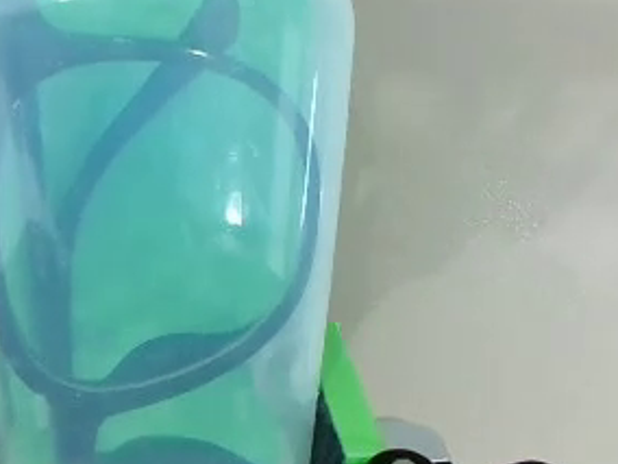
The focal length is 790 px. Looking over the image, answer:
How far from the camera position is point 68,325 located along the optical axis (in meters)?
0.109

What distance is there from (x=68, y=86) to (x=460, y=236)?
9.5 cm

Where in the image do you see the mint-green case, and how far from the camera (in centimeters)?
(140,62), 9.8 centimeters

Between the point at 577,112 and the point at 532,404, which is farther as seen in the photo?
the point at 532,404

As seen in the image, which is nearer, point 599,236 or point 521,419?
point 599,236

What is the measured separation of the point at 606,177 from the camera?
0.169 metres

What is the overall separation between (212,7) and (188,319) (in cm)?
4.4

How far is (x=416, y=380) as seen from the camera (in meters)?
0.181

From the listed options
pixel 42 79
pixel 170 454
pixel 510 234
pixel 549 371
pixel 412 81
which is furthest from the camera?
pixel 549 371

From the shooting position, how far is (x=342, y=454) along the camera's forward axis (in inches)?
4.55

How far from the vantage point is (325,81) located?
0.106m

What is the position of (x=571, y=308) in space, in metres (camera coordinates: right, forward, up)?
(0.064, 0.184, -0.019)

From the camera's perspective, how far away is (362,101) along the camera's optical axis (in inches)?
5.67

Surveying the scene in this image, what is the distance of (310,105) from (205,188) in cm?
1.8

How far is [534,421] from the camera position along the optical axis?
20.0 cm

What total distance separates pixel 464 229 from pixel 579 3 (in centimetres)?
5.2

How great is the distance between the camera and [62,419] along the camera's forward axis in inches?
4.47

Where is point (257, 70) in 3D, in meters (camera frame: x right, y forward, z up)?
(-0.007, 0.102, 0.021)
